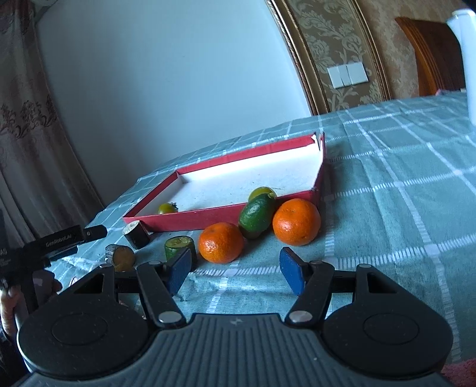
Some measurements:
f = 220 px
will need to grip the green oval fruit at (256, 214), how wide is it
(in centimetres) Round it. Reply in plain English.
3 cm, roughly.
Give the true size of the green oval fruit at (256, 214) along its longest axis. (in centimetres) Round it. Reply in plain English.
Looks like 5 cm.
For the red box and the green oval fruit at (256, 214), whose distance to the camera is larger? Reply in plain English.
The red box is further.
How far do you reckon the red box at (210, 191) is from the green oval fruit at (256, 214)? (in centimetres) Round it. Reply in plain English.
It's about 20 cm.
